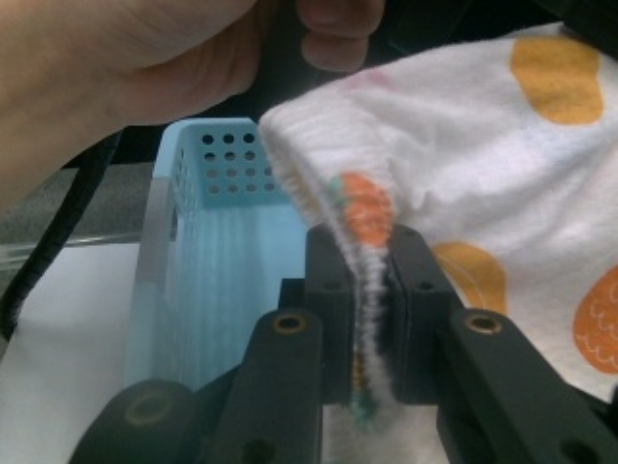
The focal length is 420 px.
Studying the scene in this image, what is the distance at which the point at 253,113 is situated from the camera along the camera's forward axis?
0.169 meters

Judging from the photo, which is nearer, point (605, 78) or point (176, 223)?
point (605, 78)

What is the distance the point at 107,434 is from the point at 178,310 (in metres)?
0.210

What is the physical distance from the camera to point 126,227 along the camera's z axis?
1.208m

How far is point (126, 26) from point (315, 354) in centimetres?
11.2

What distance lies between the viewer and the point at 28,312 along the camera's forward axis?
283mm

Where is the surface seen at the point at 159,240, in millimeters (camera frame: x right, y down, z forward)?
(-78, 4, 220)

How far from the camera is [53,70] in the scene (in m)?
0.137

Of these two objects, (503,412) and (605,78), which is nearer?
(503,412)

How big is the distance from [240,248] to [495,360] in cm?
28.1

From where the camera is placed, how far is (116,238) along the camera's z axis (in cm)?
118.1

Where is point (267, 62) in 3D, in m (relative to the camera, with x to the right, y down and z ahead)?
(-0.015, -0.062, 0.153)

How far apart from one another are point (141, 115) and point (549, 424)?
151 millimetres

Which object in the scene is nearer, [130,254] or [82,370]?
[82,370]

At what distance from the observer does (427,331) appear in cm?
7.6

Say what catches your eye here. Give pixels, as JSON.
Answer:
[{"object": "white pineapple-print cloth", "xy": [532, 182]}]

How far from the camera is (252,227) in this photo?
343mm

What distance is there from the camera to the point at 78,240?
1.175m
